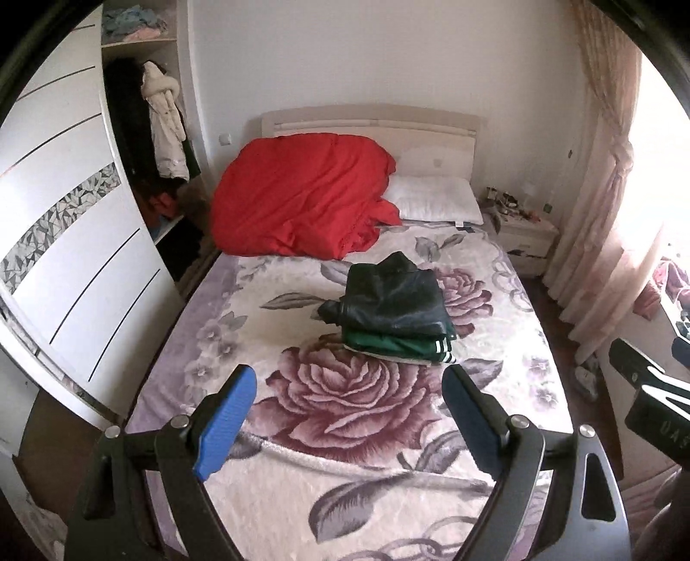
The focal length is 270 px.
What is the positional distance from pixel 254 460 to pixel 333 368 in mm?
310

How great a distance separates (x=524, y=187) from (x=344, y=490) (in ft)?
5.937

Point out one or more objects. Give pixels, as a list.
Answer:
- folded green garment (397,345)

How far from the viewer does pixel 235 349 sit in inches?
27.36

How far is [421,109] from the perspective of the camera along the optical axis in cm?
115.8

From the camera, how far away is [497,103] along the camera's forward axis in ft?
3.441

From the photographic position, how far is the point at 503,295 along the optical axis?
81.5 cm

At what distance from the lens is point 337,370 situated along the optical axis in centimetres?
66.0

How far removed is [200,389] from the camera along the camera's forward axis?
0.595 m

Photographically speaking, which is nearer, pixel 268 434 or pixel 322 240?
pixel 268 434

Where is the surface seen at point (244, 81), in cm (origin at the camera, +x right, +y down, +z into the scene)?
(-59.6, -118.2, 118.4)

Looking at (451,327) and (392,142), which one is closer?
(451,327)

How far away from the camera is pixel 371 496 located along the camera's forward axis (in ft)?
1.336

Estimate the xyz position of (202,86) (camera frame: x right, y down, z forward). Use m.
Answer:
(-0.917, -1.245, 1.198)

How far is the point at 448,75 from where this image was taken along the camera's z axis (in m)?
1.017

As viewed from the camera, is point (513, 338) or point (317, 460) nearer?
point (317, 460)

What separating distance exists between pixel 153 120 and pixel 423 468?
1879 millimetres

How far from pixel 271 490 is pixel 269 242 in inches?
32.93
